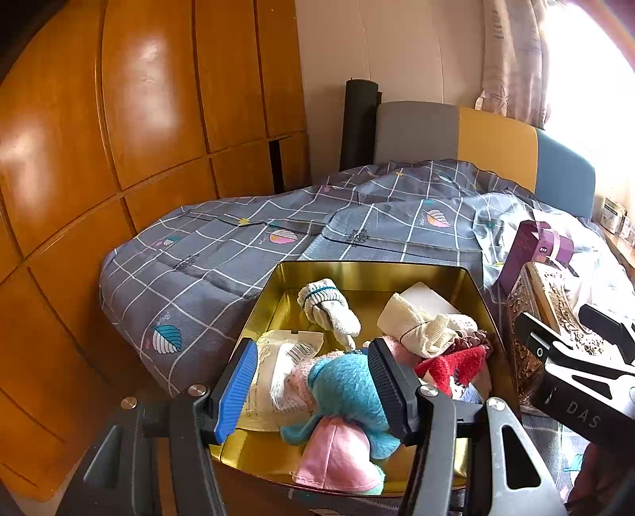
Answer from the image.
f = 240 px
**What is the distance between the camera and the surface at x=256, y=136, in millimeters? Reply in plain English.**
The z-distance from the camera to the surface at x=256, y=136 is 1003 mm.

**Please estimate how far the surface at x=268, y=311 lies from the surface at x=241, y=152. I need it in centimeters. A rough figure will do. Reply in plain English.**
The actual distance between the surface at x=268, y=311 and the surface at x=241, y=152 is close to 92 cm.

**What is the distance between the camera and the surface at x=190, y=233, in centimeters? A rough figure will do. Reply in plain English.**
The estimated depth of the surface at x=190, y=233 from the camera is 61 cm.

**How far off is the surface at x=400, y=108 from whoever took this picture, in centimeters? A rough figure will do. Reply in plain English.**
Relative to the camera, the surface at x=400, y=108 sits at a depth of 86 cm.

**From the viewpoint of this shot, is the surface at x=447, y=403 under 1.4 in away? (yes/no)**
no

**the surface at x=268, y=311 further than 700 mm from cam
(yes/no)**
no

